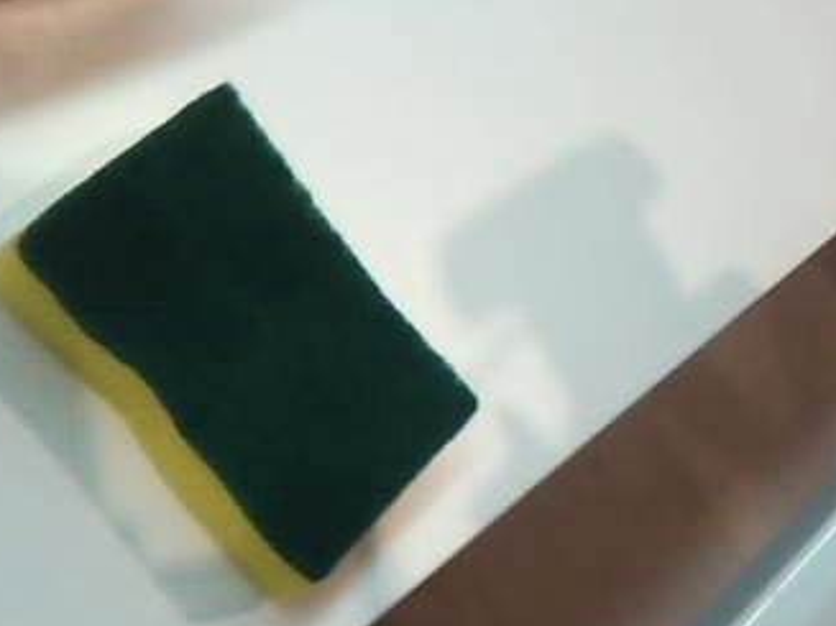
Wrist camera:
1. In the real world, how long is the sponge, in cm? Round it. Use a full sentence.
Tip to tip, the sponge measures about 10 centimeters.
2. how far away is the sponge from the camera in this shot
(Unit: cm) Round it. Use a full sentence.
From the lens, the sponge is about 26 centimeters away.
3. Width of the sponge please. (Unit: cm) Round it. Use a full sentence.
The real width of the sponge is roughly 7 centimeters.
